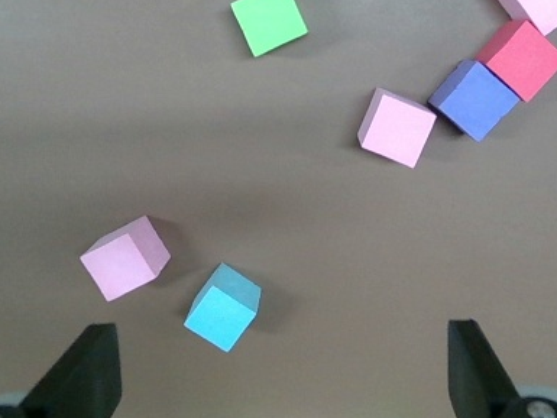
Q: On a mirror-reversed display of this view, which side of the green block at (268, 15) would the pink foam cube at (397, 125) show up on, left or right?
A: left
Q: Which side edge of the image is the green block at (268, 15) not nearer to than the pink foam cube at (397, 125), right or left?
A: right
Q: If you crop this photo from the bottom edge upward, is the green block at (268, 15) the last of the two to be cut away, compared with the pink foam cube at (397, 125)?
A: yes
